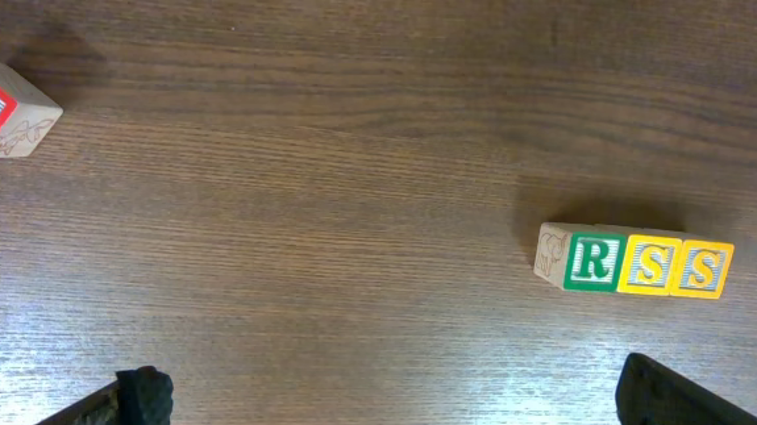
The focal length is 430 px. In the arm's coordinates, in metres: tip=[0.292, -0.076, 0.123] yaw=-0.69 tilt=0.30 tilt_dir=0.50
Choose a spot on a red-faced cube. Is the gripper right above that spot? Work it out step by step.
Red-faced cube: at (9, 116)
Where the gripper would land: (350, 257)
Error right in the picture ≈ -0.135 m
Error up in the picture ≈ 0.066 m
Picture right, in the arm's axes = (cos(yaw), sin(yaw)) = (cos(-0.69), sin(-0.69)) = (0.771, -0.637)
Picture up, in the arm's axes = (-sin(yaw), cos(yaw)) = (0.637, 0.771)
Move = error right * picture right + error up * picture up = -0.135 * (0.771, -0.637) + 0.066 * (0.637, 0.771) = (-0.062, 0.137) m
Target = tip + move = (0.292, -0.076) + (-0.062, 0.137) = (0.230, 0.061) m
Distance to move = sqrt((-0.062)^2 + 0.137^2) = 0.150 m
Lined up (within 0.02 m)? 0.150 >= 0.02, so no
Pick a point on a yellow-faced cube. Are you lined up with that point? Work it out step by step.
Yellow-faced cube: at (648, 274)
Where the gripper would land: (350, 257)
Error right in the picture ≈ 0.149 m
Error up in the picture ≈ -0.005 m
Picture right, in the arm's axes = (cos(yaw), sin(yaw)) = (cos(-0.69), sin(-0.69)) = (0.771, -0.637)
Picture up, in the arm's axes = (-sin(yaw), cos(yaw)) = (0.637, 0.771)
Move = error right * picture right + error up * picture up = 0.149 * (0.771, -0.637) + (-0.005) * (0.637, 0.771) = (0.112, -0.099) m
Target = tip + move = (0.292, -0.076) + (0.112, -0.099) = (0.404, -0.175) m
Distance to move = sqrt(0.112^2 + (-0.099)^2) = 0.149 m
Lined up (within 0.02 m)? 0.149 >= 0.02, so no
